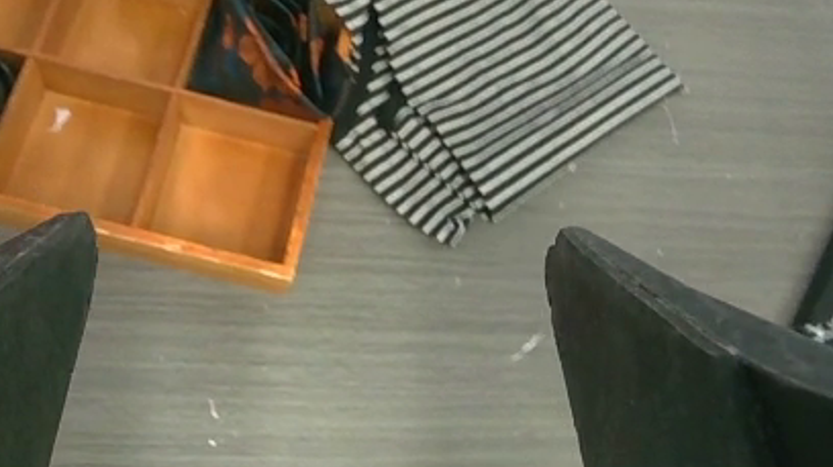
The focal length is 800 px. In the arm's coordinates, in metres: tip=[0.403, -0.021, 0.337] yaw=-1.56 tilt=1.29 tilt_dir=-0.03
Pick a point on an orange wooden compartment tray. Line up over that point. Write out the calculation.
Orange wooden compartment tray: pixel (192, 180)
Where the gripper would land: (245, 401)
Offset right in the image ≈ -0.038 m
Offset up in the image ≈ 0.125 m
Image right, in the arm's axes = (cos(yaw), sin(yaw)) = (cos(-1.56), sin(-1.56)) = (0.011, -1.000)
Image up, in the arm's axes = (-sin(yaw), cos(yaw)) = (1.000, 0.011)
Move = offset right × image right + offset up × image up = -0.038 × (0.011, -1.000) + 0.125 × (1.000, 0.011) = (0.125, 0.039) m
Goal = tip + move = (0.403, -0.021) + (0.125, 0.039) = (0.528, 0.018) m
Length of the move = √(0.125² + 0.039²) = 0.131 m
Lined up before the move (within 0.02 m)? 0.131 ≥ 0.02, so no
